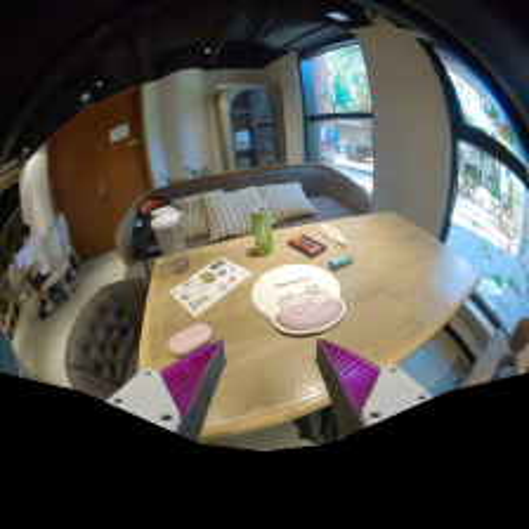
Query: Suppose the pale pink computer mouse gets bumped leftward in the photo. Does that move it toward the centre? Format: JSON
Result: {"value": "no"}
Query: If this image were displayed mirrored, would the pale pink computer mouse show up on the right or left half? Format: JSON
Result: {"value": "right"}
